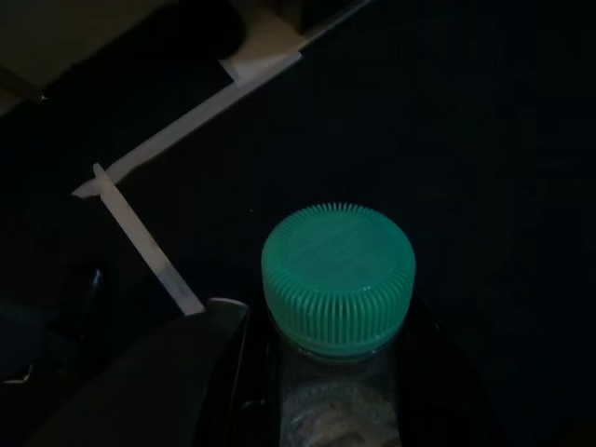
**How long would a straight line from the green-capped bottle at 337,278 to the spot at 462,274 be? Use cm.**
56.0

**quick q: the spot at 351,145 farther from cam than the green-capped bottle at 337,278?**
Yes

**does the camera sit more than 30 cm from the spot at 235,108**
Yes

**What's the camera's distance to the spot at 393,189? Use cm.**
59.3

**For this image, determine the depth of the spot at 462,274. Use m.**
0.567

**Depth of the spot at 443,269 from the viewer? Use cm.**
57.1

